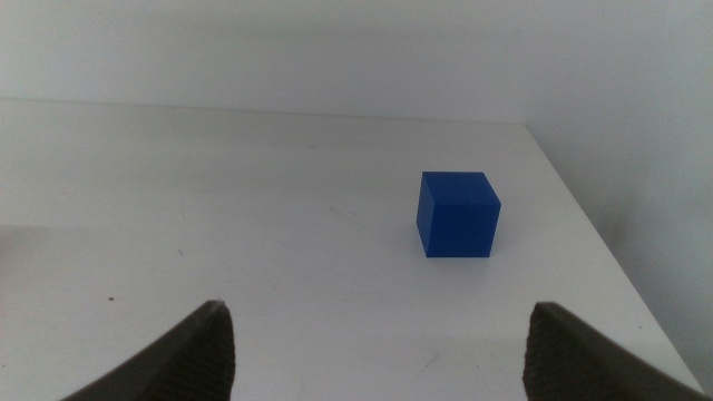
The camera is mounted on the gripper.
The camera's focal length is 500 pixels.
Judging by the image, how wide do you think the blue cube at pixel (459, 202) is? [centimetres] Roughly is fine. about 7cm
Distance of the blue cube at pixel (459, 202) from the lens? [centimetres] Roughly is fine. about 38cm
